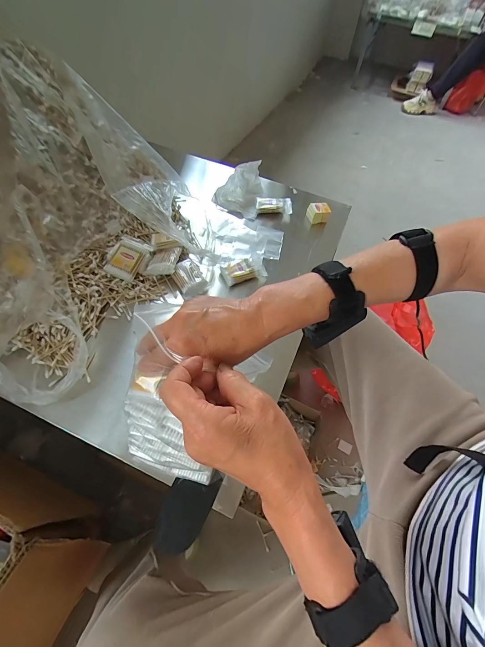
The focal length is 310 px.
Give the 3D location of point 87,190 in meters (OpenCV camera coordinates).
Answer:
(-0.324, -0.277, 0.637)

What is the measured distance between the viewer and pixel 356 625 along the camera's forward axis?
19.4cm

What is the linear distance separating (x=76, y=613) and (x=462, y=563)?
0.886 metres

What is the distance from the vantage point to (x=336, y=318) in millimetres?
302

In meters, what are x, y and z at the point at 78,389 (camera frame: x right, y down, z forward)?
(-0.260, 0.104, 0.482)

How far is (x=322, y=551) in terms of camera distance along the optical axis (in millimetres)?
208

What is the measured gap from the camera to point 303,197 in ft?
2.708

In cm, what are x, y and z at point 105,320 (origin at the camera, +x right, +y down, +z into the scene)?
(-25.5, -0.5, 56.6)

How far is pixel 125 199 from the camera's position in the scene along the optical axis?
60.1 cm

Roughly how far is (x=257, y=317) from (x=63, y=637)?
2.974 ft

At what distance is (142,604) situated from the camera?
0.356 metres

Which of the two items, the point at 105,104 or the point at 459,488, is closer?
the point at 459,488

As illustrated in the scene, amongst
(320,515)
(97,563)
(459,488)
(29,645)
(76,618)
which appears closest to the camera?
(320,515)

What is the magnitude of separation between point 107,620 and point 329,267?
1.505 feet

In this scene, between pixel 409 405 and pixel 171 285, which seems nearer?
pixel 409 405

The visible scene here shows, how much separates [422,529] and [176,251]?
0.587 meters

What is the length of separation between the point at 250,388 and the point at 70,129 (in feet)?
2.160

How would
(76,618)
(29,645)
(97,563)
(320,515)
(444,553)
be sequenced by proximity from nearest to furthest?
(320,515)
(444,553)
(29,645)
(97,563)
(76,618)

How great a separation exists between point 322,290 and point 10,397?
0.432m

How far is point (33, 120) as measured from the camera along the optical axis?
20.54 inches

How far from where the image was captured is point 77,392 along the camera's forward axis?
0.480m

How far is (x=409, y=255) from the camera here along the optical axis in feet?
0.936

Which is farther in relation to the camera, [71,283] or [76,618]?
[76,618]
